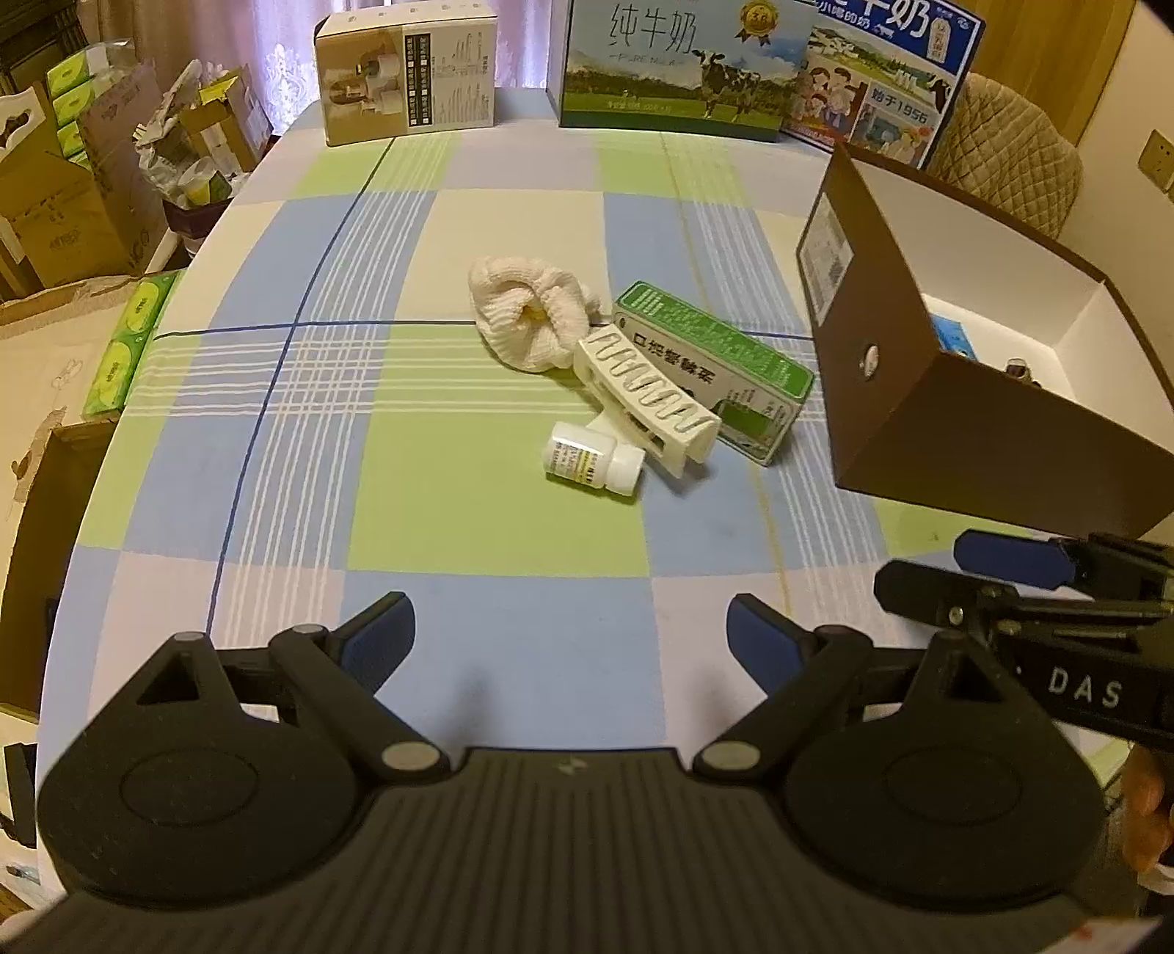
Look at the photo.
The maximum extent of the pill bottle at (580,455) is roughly 1.8 in.
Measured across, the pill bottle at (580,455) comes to 1.1 in.
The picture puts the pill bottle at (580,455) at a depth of 10.4 in.
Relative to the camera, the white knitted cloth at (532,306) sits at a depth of 11.7 in.
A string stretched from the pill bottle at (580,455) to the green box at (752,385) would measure 3.7 in.
